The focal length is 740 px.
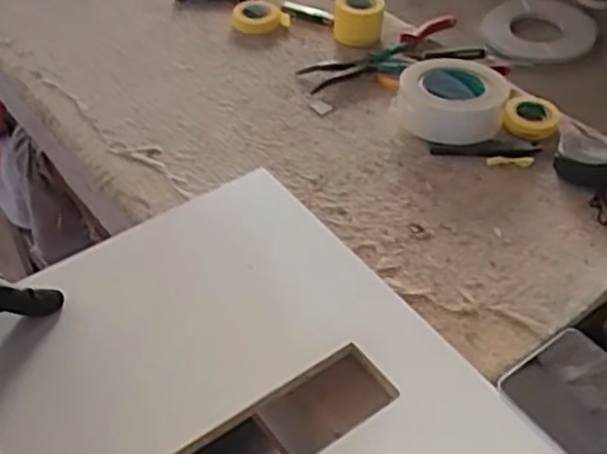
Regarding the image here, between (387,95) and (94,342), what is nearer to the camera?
(94,342)

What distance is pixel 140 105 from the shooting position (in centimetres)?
88.7

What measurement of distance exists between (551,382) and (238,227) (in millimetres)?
319

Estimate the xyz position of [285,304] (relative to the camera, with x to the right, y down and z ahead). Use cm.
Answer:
(-1.7, 7.0, 66.2)

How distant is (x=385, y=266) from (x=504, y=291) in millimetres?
115

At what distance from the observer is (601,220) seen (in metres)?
0.762

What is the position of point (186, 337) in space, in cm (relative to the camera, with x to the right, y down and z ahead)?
(-10.3, 9.7, 64.5)

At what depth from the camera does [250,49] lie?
979 millimetres

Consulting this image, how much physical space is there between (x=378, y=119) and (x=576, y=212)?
9.76 inches

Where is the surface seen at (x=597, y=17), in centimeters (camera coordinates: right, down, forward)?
(97.3, -69.4, 244.7)

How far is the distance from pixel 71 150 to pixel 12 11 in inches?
13.41

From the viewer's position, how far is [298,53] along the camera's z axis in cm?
97.1

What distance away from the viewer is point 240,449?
1.217 meters

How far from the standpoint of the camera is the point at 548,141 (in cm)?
83.9

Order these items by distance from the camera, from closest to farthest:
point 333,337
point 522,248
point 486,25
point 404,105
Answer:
point 333,337
point 522,248
point 404,105
point 486,25

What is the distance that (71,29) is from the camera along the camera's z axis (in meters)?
1.017

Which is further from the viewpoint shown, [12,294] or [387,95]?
[387,95]

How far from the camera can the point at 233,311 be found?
0.661 m

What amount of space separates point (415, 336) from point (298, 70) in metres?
0.439

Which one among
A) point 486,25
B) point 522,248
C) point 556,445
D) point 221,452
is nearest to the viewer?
point 556,445

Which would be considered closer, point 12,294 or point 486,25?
point 12,294

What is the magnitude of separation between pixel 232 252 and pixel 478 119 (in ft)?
1.073

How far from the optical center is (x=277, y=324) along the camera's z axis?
651 millimetres
